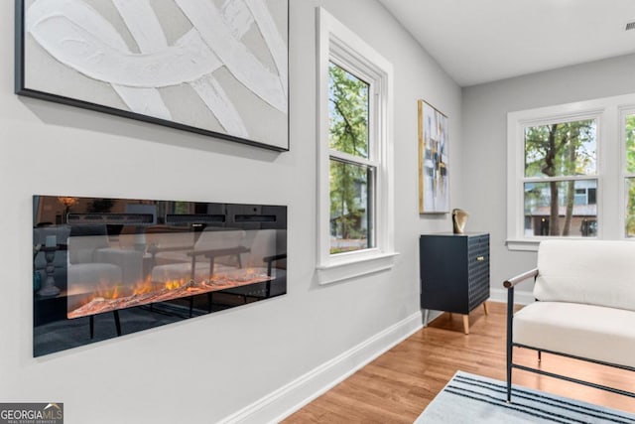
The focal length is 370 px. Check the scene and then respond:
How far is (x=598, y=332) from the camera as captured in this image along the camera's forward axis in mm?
1828

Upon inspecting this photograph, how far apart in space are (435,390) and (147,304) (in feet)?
5.59

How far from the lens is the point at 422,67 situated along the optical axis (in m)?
3.62

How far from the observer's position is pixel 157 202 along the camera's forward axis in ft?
4.38

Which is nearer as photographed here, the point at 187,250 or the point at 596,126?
the point at 187,250

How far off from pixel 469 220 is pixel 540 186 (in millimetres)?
865

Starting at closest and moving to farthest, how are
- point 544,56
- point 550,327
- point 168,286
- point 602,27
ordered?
point 168,286, point 550,327, point 602,27, point 544,56

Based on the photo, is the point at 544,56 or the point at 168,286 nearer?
the point at 168,286

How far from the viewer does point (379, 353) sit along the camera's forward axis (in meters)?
2.75

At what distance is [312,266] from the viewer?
2111mm

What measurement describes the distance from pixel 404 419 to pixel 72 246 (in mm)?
1677

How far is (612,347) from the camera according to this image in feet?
5.86

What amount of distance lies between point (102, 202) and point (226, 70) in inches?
29.3

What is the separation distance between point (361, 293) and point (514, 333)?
95 cm

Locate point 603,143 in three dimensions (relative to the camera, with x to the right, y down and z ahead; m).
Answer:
(2.99, -0.71, 3.91)

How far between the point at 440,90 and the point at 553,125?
1.39 m

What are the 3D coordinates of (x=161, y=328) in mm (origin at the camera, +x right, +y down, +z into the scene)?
(-574, 426, 1373)

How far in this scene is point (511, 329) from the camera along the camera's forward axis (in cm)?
204

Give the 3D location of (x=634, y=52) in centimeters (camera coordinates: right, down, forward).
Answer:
(316, -159, 373)

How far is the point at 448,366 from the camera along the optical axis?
2527 millimetres

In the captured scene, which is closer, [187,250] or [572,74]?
[187,250]

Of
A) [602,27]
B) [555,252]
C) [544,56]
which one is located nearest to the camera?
[555,252]

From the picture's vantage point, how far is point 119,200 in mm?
1233
